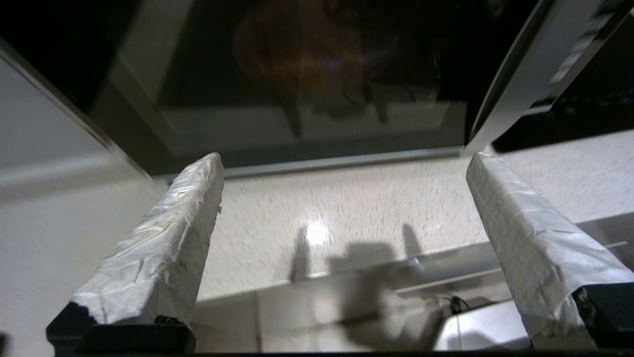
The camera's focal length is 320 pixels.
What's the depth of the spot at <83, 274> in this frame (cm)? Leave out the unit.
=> 35.9
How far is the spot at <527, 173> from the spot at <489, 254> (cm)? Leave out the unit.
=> 11.1
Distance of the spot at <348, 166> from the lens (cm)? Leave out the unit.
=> 39.5
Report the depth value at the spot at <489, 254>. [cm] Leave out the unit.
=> 34.5
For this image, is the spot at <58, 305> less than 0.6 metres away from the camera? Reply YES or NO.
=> YES.
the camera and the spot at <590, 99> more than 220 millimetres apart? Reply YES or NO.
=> YES.
